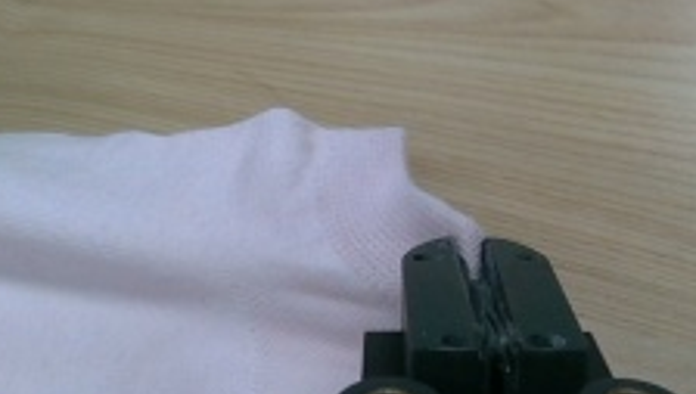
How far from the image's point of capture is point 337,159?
12.5cm

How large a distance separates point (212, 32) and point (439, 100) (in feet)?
0.27

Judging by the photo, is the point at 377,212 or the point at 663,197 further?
the point at 663,197

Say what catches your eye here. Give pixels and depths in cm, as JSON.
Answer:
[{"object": "sock", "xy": [116, 293], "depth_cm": 12.3}]

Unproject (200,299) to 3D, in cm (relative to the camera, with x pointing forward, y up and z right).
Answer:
(11.3, -1.7, -2.4)

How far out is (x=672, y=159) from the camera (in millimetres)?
150

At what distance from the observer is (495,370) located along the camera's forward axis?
0.08m

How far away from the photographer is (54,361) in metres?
0.12

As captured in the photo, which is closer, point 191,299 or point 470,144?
point 191,299

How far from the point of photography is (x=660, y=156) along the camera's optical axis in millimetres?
152

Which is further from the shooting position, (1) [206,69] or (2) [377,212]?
(1) [206,69]

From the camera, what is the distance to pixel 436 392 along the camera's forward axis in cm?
7.4

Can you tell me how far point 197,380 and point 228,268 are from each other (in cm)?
1.8

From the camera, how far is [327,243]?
108 millimetres

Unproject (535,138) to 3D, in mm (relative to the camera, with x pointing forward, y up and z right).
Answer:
(164, 14, 46)

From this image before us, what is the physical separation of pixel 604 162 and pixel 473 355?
96 millimetres

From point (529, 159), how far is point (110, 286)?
3.80 inches

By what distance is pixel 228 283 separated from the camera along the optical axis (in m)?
0.11
